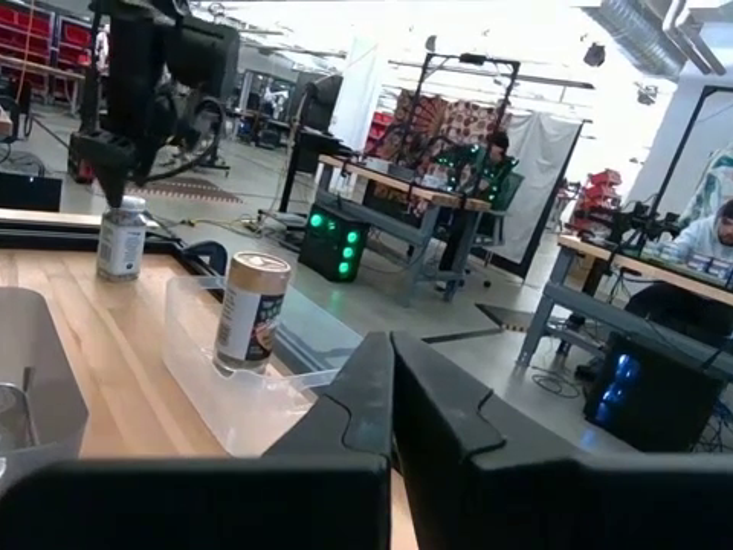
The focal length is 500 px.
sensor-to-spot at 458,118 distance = 3.8 meters
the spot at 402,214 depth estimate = 4.0 meters
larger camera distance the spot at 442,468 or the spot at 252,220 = The spot at 252,220
